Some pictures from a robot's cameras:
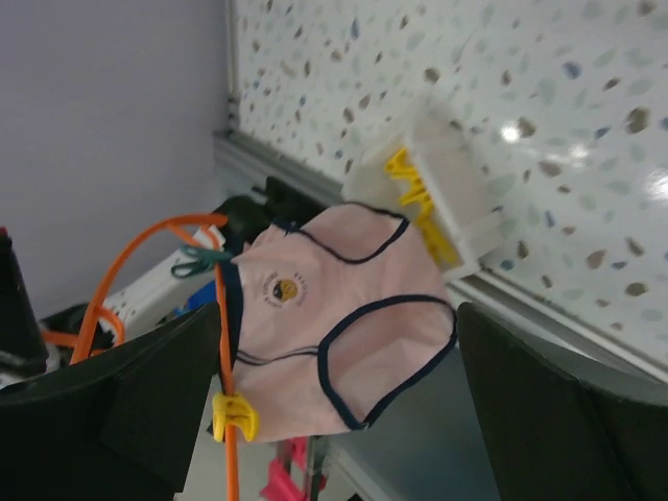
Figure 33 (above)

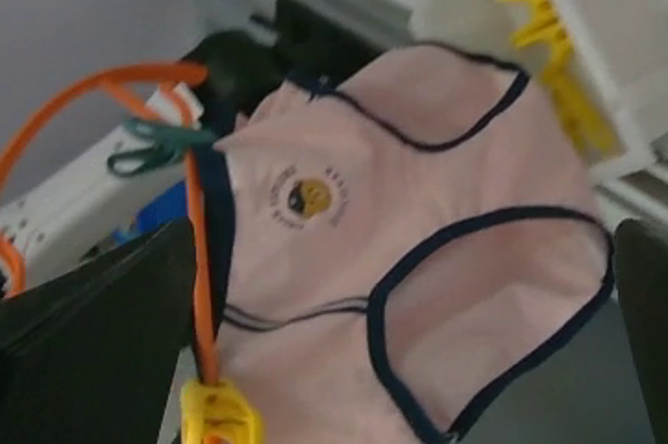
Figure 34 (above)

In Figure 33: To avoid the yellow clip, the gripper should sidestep right.
